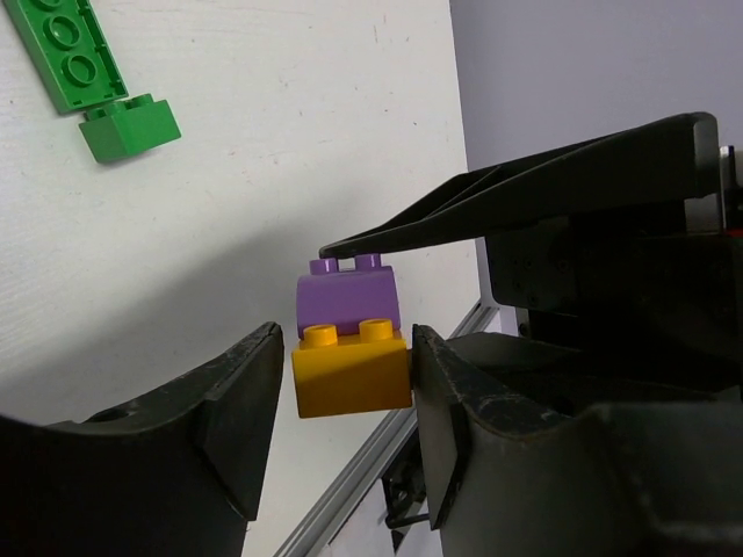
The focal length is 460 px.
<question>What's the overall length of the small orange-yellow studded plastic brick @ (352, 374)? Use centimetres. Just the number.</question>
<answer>3.1</answer>
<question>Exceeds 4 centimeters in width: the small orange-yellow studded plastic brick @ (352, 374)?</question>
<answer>no</answer>
